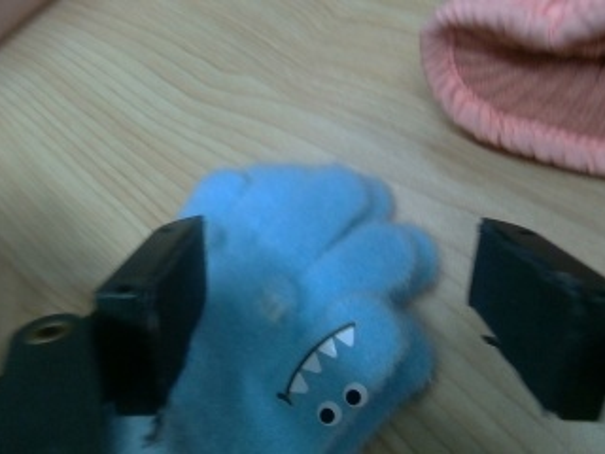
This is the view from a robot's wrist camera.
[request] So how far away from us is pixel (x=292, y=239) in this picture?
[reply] About 12.6 cm from the camera.
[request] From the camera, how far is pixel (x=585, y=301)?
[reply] The camera is 6.3 cm from pixel (x=585, y=301).
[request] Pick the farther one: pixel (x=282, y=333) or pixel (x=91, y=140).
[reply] pixel (x=91, y=140)
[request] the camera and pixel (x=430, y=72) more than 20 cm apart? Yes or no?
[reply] No.
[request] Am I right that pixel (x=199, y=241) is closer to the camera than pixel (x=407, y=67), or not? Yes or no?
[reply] Yes.
